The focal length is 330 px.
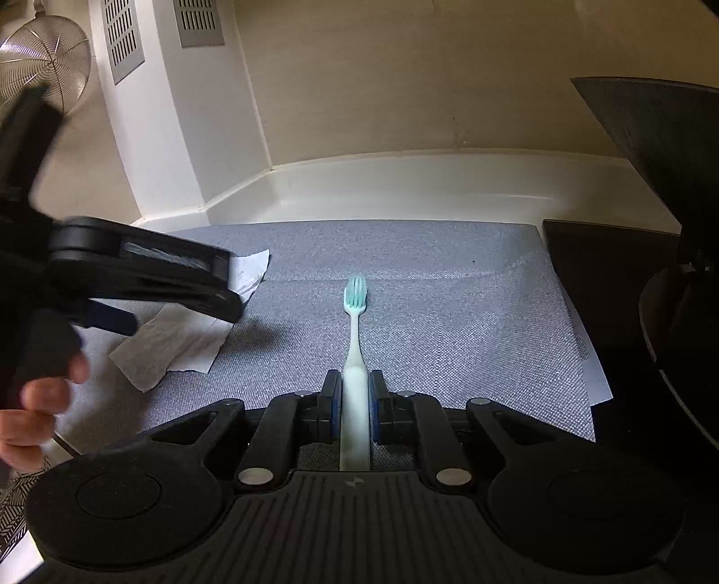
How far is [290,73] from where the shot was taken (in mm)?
357

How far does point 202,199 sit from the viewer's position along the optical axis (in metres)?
0.36

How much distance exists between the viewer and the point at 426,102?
13.53 inches

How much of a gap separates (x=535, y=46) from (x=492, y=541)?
437 mm

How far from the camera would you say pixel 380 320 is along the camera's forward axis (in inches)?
7.59

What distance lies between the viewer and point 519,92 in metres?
0.30

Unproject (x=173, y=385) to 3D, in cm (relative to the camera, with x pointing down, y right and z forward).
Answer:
(5.0, -11.7, 17.8)

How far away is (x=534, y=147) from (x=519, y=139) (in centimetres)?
2.2

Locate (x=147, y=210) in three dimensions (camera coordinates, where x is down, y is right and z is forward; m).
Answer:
(-0.130, -0.300, 0.383)

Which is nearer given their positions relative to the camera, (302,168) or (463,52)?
(463,52)

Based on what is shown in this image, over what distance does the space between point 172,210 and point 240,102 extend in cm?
17.4

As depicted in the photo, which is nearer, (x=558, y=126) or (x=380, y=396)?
(x=380, y=396)

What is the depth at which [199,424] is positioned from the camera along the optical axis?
0.08 metres

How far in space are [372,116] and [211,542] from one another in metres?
0.43

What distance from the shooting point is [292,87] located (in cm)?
36.9

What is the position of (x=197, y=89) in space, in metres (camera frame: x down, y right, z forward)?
(-0.264, -0.204, 0.315)

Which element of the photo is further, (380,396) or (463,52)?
(463,52)

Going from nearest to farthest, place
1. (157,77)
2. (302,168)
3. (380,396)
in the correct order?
(380,396) → (157,77) → (302,168)

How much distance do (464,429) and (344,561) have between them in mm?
56

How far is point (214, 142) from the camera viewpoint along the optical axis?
1.170 ft

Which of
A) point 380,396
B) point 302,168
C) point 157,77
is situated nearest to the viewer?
point 380,396

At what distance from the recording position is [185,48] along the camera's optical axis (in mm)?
280

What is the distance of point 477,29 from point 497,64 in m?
0.05
